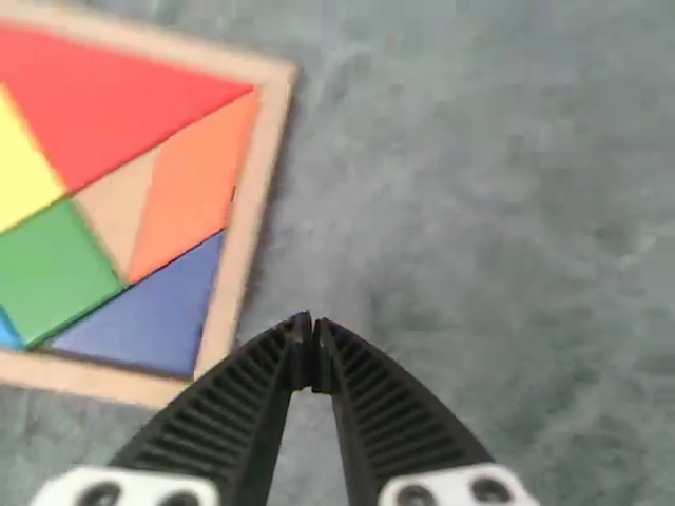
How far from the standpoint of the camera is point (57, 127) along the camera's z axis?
0.161 meters

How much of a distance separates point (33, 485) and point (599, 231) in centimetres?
21.8

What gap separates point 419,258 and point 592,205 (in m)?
0.068

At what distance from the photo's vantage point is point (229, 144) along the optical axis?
0.534ft

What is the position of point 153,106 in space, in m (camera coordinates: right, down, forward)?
(-0.061, -0.048, 0.164)

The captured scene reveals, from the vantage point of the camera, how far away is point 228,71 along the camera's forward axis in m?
0.166

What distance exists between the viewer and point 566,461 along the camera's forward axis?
0.568ft

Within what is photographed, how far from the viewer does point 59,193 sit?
160 millimetres

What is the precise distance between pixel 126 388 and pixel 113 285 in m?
0.034

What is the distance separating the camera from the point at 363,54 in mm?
175

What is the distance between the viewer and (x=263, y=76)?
167mm

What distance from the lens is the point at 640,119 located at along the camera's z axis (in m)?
0.182

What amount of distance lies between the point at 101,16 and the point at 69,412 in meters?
0.136

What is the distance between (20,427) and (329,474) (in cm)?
10.6

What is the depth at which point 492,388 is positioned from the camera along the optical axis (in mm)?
173

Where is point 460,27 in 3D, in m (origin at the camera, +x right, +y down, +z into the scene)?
(0.047, -0.081, 0.178)

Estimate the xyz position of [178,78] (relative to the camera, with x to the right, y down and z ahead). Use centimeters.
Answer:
(-5.3, -5.8, 16.5)

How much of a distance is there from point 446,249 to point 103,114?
0.418 ft
